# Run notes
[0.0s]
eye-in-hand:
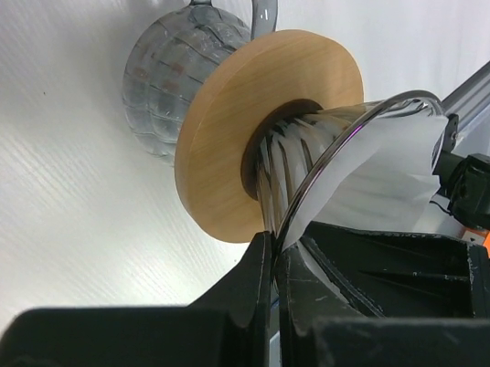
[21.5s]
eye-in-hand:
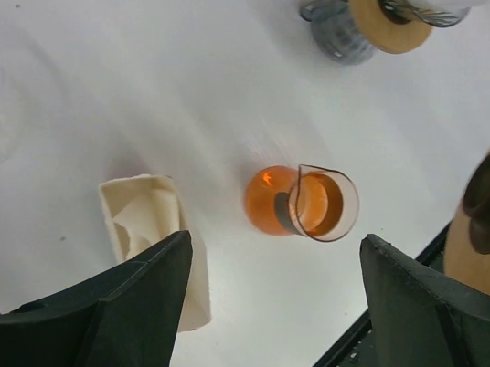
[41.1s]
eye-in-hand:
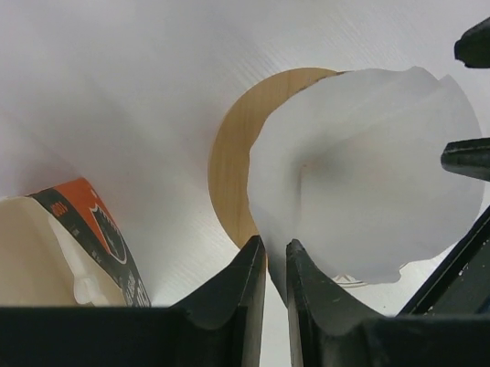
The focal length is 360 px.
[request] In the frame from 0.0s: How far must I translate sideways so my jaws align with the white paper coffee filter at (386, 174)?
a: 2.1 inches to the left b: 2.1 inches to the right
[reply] b
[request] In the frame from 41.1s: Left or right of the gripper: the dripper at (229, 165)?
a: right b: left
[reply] b
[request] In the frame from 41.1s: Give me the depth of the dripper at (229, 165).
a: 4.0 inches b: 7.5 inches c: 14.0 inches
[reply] b
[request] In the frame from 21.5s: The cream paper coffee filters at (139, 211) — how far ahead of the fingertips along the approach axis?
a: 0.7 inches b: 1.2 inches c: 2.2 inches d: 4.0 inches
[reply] d
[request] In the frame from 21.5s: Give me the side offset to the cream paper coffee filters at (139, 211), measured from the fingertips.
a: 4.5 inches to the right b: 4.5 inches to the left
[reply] b
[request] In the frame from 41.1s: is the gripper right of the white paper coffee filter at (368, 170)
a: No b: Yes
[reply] a
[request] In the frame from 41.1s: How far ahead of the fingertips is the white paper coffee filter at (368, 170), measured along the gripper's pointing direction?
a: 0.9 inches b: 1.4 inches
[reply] b
